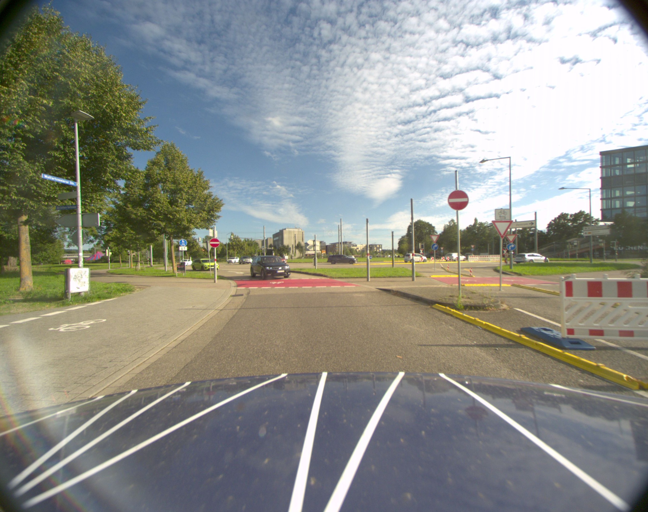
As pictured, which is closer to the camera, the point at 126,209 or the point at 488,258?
the point at 126,209

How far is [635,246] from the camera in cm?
6005

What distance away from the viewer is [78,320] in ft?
20.8

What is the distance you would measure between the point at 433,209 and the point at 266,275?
11.4 meters

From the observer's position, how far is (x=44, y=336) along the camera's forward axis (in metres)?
5.05

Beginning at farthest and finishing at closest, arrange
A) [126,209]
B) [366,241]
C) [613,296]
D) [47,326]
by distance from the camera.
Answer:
1. [126,209]
2. [366,241]
3. [47,326]
4. [613,296]

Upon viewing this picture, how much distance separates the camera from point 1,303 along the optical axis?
790 cm

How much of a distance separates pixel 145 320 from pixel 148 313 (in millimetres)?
815

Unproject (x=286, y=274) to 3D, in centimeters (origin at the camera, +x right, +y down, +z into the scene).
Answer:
(-266, 105, 1540)

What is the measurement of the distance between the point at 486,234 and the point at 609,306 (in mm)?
79088

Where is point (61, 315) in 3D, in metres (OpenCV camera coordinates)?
(-7.90, 1.71, 6.81)

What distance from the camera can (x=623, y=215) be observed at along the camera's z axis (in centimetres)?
5132

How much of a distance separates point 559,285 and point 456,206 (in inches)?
388

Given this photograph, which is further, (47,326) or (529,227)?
(529,227)

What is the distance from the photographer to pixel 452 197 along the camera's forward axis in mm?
6509

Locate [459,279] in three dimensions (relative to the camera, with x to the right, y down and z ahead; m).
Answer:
(8.25, 1.29, 14.02)

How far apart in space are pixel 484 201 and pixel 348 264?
87.0 ft

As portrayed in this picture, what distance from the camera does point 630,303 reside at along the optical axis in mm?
3453

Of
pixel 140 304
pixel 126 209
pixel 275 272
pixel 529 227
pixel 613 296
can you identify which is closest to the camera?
pixel 613 296

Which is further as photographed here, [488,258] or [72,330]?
[488,258]

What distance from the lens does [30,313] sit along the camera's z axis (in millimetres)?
7217

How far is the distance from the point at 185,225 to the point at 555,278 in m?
27.1

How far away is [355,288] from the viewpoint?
36.5ft
